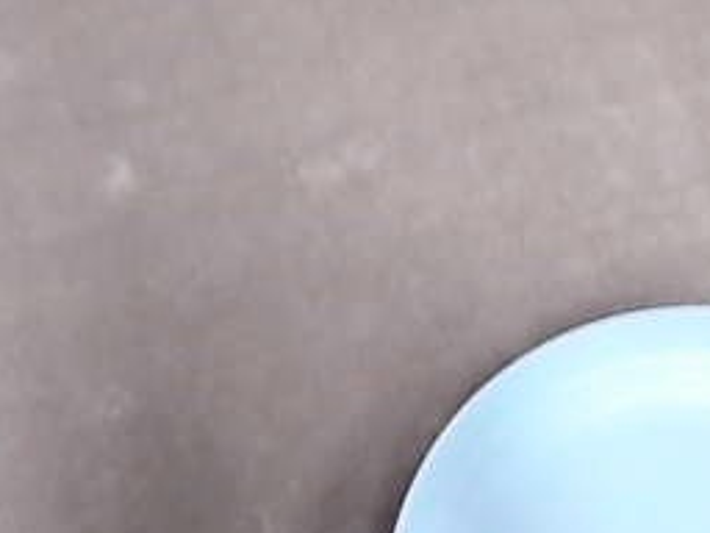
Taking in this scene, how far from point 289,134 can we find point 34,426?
0.453ft

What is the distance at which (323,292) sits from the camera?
0.42m

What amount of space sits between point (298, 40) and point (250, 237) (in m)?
0.09

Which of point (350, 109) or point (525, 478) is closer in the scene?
point (525, 478)

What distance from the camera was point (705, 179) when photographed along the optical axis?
44.7 cm

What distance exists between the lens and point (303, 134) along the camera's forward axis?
45.7cm

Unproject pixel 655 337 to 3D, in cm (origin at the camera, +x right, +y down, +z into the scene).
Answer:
(9.4, 2.2, 38.9)

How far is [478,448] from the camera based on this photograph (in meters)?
0.37

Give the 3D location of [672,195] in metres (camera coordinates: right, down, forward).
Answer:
(0.112, -0.025, 0.443)

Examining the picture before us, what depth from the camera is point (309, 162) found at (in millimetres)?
450

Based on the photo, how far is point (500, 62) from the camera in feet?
1.56

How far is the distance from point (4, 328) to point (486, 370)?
0.16 meters

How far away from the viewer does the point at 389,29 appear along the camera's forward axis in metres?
0.48

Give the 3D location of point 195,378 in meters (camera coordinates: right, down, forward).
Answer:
(-0.051, 0.036, 0.404)

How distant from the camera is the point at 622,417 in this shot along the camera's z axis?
0.39m

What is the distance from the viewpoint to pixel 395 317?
1.367ft

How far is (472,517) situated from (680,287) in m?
0.12

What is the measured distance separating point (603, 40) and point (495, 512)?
20.0 cm

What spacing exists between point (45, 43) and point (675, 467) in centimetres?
27.5
